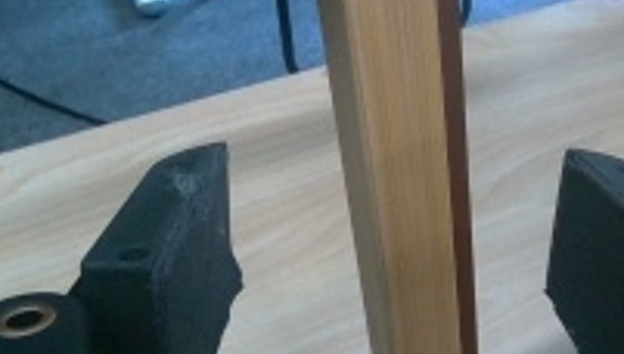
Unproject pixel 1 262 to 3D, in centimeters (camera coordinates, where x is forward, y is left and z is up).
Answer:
(33.6, 15.3, -4.2)

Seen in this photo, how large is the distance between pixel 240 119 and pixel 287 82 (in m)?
0.044

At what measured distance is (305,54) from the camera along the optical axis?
1.360 m

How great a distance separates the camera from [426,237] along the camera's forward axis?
141 mm

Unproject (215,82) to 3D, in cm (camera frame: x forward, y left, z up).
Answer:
(132.9, 18.7, 18.6)

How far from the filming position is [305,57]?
134.9 centimetres

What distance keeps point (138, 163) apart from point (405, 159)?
0.274 metres

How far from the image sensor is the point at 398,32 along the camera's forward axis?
0.121 m

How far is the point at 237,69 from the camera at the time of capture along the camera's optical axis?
1.352 meters

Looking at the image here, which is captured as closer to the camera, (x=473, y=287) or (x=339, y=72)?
(x=339, y=72)

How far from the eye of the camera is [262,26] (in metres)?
1.447

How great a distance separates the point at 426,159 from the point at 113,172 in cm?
27.6

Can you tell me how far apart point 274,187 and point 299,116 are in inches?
2.28

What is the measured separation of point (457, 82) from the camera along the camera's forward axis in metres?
0.130

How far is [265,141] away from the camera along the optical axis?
39.2 centimetres

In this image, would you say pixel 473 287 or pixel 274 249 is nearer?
pixel 473 287

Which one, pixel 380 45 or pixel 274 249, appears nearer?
pixel 380 45

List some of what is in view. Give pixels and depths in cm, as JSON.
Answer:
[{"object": "post", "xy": [392, 116], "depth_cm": 12.7}]
